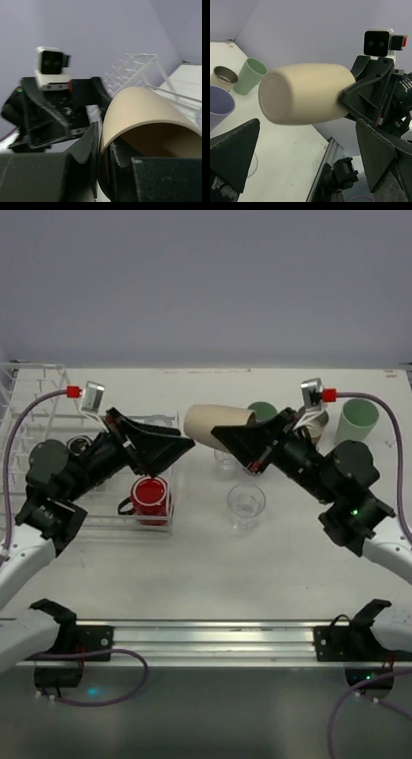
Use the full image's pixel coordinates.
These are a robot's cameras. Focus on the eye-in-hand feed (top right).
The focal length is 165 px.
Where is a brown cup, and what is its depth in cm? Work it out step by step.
Pixel: (224, 76)
Opposite edges: (212, 73), (235, 82)
Apparent span = √((235 − 212)² + (82 − 73)²) = 25 px
Real span ≈ 7.8 cm
Depth = focal length × real span / apparent span = 165 × 7.8 / 25 = 51.5 cm
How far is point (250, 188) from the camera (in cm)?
42.5
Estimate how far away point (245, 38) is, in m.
0.860
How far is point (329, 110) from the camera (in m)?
0.177
